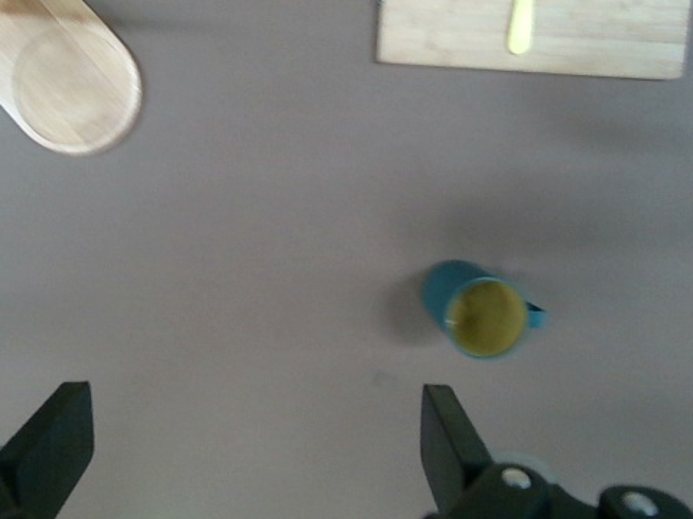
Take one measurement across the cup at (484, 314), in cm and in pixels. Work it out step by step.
True span ≈ 11.5 cm
Opposite edges: (432, 269), (517, 343)
Apparent span = sqrt((517 - 432)^2 + (343 - 269)^2) = 113 px
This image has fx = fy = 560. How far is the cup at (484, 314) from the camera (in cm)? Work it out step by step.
Depth = focal length * true span / apparent span = 560 * 11.5 / 113 = 57.0 cm
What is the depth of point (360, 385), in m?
0.64
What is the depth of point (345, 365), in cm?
63.4
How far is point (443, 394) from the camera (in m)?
0.14
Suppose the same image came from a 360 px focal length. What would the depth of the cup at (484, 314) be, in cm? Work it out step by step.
Depth = focal length * true span / apparent span = 360 * 11.5 / 113 = 36.6 cm
